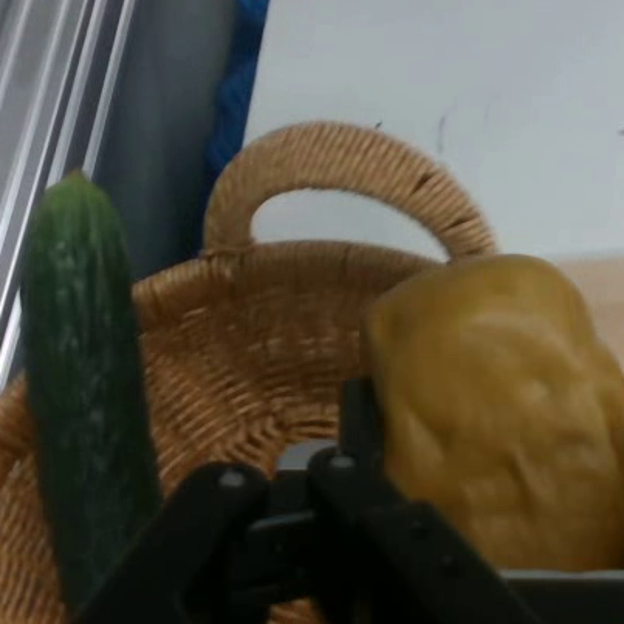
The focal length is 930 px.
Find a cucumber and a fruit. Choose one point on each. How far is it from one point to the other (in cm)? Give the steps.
Cucumber: pixel (89, 381), depth ≈ 28.1 cm
Fruit: pixel (504, 414), depth ≈ 15.1 cm
Difference across the image ≈ 10.2 cm
Depth difference = 28.1 - 15.1 = 13.0 cm
Distance = √(difference across the image² + depth difference²) = √(10.2² + 13.0²) = 16.5 cm
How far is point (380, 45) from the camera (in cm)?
47.4
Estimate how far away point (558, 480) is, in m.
0.149
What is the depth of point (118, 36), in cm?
64.5
